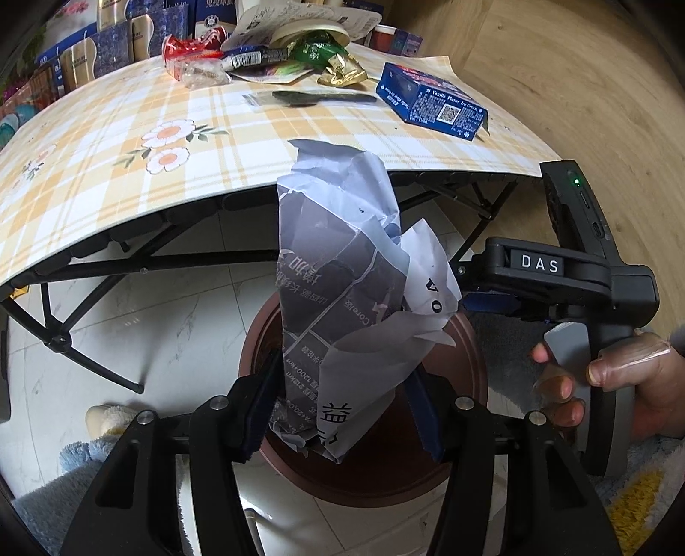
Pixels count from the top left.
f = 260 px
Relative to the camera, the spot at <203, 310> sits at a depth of 56.9 cm.
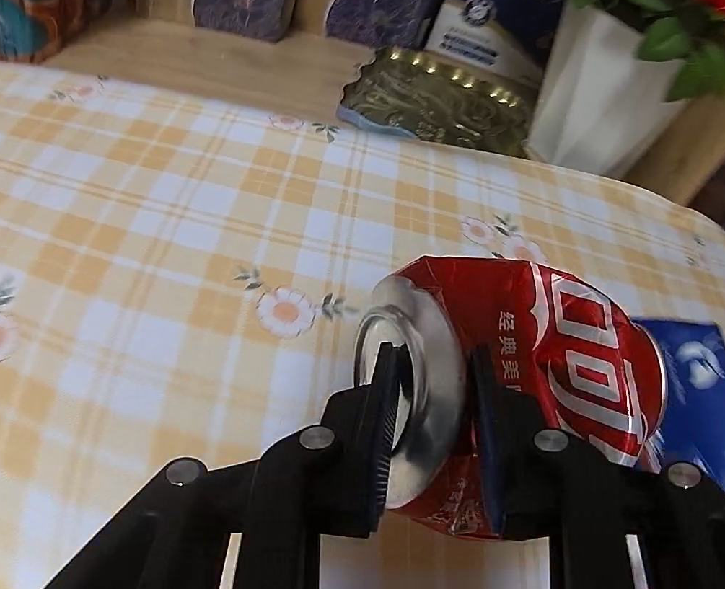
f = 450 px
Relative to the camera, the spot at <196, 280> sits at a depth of 23.4 cm.
